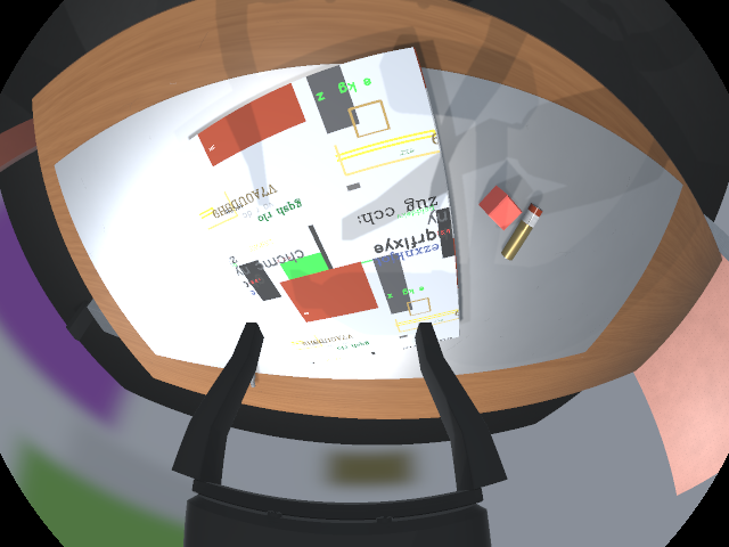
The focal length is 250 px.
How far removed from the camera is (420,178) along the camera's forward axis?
4.96 inches

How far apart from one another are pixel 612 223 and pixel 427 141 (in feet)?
0.65

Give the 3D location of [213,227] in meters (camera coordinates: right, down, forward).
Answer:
(-0.098, -0.030, 0.142)

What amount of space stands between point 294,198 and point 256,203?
0.02 metres

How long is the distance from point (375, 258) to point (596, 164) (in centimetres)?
18.5

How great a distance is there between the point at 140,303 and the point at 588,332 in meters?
0.58

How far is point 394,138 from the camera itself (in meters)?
0.11

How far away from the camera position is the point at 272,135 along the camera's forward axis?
110 millimetres

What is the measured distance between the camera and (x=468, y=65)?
0.10 metres

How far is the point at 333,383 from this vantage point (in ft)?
0.96

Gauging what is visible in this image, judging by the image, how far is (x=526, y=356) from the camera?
0.27 m

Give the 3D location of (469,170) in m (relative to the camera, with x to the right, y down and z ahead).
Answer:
(0.063, -0.062, 0.134)

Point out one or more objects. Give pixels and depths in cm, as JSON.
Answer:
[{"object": "book", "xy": [334, 207], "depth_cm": 13.7}, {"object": "block", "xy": [500, 207], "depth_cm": 13.0}, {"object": "battery", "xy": [522, 231], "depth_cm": 15.0}]

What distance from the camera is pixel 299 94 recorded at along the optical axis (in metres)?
0.10

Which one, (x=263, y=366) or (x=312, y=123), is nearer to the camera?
(x=312, y=123)

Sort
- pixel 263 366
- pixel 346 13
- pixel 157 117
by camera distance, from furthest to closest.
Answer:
pixel 263 366, pixel 157 117, pixel 346 13

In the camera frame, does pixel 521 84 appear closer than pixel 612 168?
Yes

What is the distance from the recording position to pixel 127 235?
154 mm
